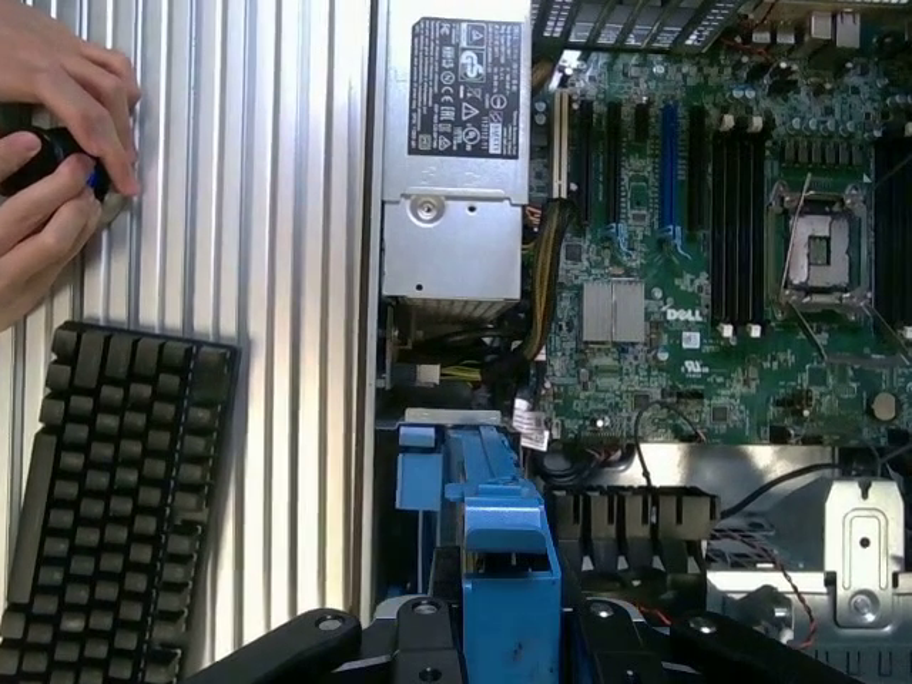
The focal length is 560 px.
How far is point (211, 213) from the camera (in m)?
0.414
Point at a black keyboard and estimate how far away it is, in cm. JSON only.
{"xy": [137, 405], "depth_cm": 37.5}
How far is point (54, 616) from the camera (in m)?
0.368
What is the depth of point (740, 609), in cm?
30.0
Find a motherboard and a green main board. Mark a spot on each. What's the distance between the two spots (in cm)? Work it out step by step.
Motherboard: at (736, 288), depth ≈ 39.9 cm
Green main board: at (600, 384), depth ≈ 39.7 cm
Difference in the image plane ≈ 11.9 cm
Depth difference = 39.9 - 39.7 = 0.2 cm
Distance = sqrt(difference in the image plane^2 + depth difference^2) = sqrt(11.9^2 + 0.2^2) = 11.9 cm
